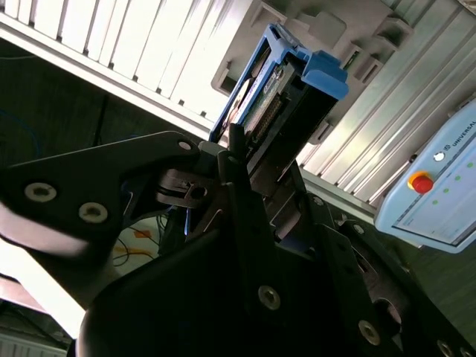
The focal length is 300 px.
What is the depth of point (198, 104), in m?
0.482
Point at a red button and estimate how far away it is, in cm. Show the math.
Pixel: (422, 184)
Edges: (415, 189), (430, 179)
Apparent size = sqrt((430 - 415)^2 + (189 - 179)^2) = 18 px
True size ≈ 2.8 cm
Depth = focal length * true size / apparent size = 300 * 2.8 / 18 = 46.7 cm
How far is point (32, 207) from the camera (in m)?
0.065
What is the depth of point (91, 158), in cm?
8.6
